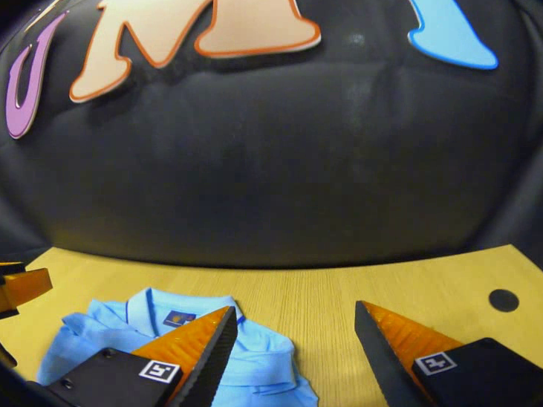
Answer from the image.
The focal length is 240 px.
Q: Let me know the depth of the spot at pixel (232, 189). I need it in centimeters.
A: 31.4 centimeters.
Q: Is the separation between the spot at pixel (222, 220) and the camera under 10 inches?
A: No.
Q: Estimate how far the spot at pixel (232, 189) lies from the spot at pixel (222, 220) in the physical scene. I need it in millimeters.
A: 57 millimeters.
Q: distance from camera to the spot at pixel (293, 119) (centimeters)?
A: 26.4 centimeters.
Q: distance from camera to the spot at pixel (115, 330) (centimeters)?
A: 21.8 centimeters.
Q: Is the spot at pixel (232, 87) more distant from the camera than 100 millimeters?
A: Yes.
